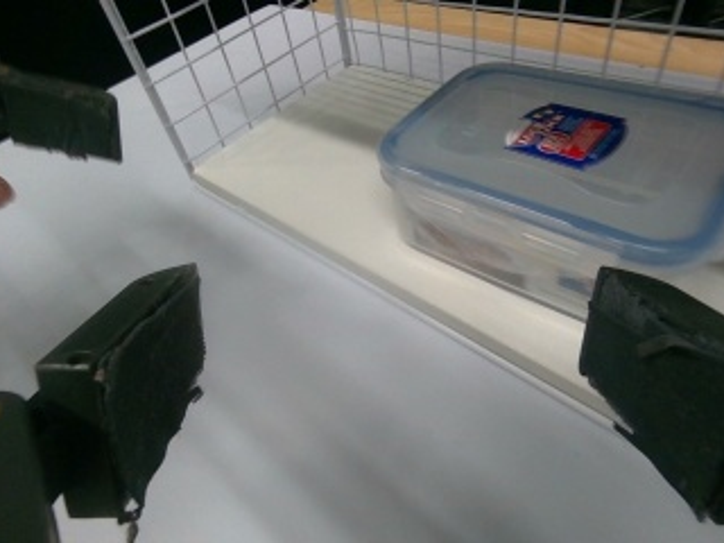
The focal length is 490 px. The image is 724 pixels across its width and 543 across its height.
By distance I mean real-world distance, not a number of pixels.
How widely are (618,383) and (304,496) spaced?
0.412ft

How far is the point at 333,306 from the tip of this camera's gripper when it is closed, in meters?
0.12

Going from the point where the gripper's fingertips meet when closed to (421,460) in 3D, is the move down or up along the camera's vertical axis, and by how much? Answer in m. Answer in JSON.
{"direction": "down", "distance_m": 0.061}

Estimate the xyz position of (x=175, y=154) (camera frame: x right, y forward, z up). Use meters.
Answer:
(-0.136, 0.352, 0.085)

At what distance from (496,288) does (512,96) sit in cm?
8.2

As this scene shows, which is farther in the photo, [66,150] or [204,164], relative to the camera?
[204,164]

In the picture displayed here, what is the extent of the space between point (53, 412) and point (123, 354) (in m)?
0.01

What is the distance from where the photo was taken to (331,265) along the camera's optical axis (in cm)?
24.9

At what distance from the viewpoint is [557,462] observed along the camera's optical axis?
6.68 inches

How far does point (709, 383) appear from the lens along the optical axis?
0.223ft

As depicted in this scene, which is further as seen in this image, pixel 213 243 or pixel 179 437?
pixel 213 243

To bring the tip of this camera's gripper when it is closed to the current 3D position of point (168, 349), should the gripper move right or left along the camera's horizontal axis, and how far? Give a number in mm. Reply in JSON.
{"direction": "left", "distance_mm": 35}

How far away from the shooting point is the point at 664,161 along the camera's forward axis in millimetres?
167

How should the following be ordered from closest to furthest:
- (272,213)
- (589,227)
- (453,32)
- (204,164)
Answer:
(589,227) < (272,213) < (204,164) < (453,32)

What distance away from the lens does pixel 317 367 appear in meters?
0.21

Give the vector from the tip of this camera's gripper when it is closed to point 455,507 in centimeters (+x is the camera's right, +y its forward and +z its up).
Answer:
(2.7, 5.2, -7.2)

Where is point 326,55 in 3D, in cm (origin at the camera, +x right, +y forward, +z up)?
(-3.0, 42.1, 18.6)

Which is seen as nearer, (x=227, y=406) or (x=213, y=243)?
(x=227, y=406)

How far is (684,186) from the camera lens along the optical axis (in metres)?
0.16

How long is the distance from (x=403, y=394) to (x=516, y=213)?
0.271 ft

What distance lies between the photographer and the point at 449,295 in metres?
0.21

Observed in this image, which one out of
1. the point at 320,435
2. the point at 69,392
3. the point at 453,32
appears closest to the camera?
the point at 69,392

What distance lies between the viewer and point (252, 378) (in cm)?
21.1

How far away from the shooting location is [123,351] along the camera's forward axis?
0.07 metres

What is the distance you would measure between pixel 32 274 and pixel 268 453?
198mm

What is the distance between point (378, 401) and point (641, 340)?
12.9cm

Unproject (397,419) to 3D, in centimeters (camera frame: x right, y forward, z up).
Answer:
(1.3, 18.9, -5.7)
